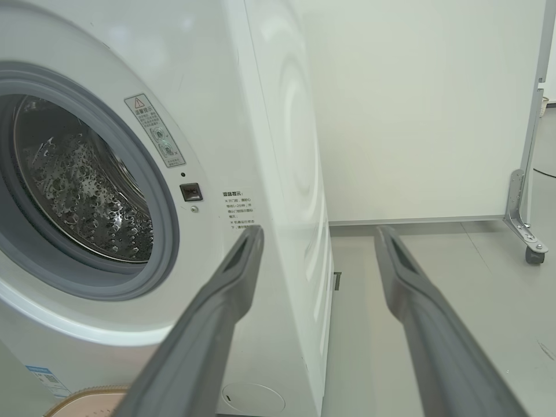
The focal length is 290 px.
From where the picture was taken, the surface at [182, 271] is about 40 centimeters away.
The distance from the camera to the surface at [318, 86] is 86 centimeters.
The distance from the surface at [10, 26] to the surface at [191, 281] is 34 centimeters.
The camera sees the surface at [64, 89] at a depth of 32 centimeters.
